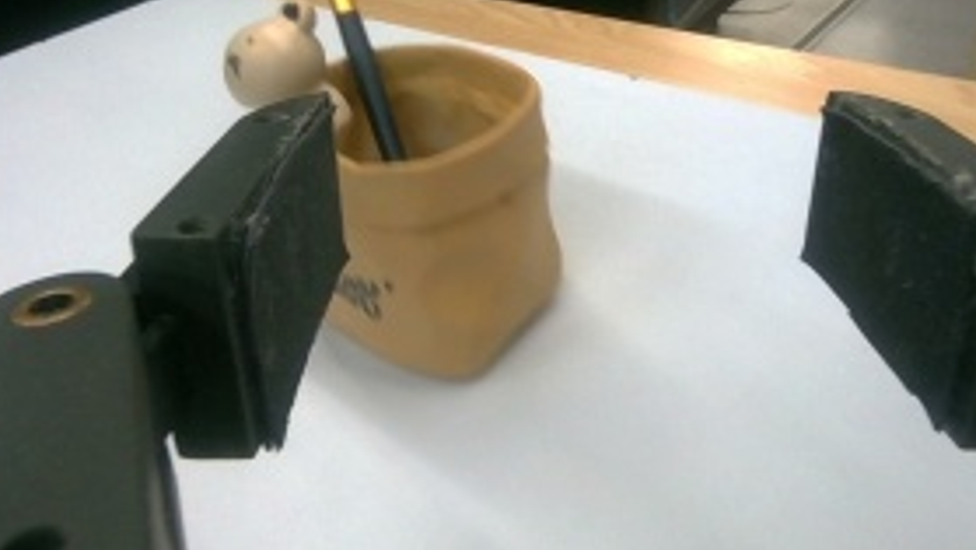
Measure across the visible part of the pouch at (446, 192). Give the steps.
Real span ≈ 10.0 cm
Opposite edges: (446, 47), (446, 376)
Span in the image = 376 − 47 = 329 px
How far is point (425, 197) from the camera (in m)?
0.19
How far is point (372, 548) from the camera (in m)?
0.18
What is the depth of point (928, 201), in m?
0.08
